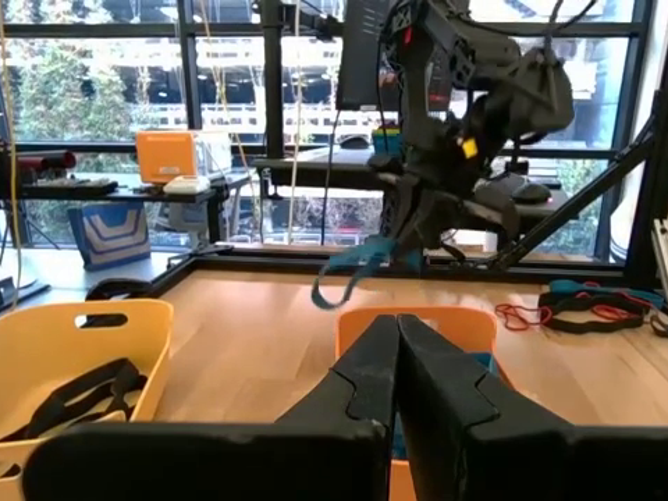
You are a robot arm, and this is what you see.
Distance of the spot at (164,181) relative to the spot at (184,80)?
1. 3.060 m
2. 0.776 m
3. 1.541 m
3
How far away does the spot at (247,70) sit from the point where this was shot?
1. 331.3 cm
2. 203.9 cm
1
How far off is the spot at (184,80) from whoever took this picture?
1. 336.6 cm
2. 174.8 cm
1
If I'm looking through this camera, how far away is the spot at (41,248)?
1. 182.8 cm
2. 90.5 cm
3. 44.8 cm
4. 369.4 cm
4
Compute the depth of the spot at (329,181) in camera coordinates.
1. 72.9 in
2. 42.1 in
2
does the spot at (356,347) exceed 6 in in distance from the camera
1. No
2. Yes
1
